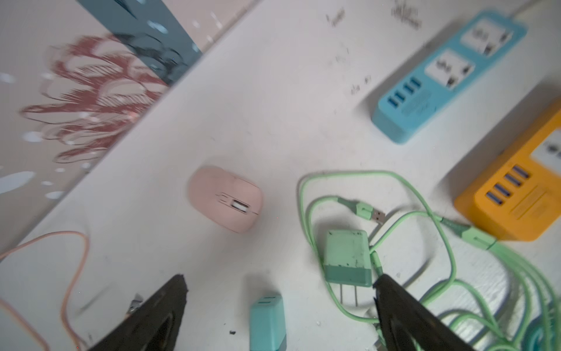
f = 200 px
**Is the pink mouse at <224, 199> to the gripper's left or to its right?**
left

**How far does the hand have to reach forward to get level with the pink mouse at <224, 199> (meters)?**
0.126 meters

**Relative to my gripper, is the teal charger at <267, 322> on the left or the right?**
left

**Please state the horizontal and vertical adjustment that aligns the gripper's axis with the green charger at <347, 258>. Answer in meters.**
0.064 meters right and 0.062 meters down

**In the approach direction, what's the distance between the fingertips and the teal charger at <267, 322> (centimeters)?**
3.9 centimeters

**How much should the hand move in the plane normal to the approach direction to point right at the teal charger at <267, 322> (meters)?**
0.011 meters left and 0.106 meters down

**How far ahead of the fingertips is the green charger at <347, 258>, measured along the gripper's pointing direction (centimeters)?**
6.7 centimeters

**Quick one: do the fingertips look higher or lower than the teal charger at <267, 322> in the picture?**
higher

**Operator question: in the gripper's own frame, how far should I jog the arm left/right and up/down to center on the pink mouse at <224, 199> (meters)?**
0.063 meters left and 0.041 meters down

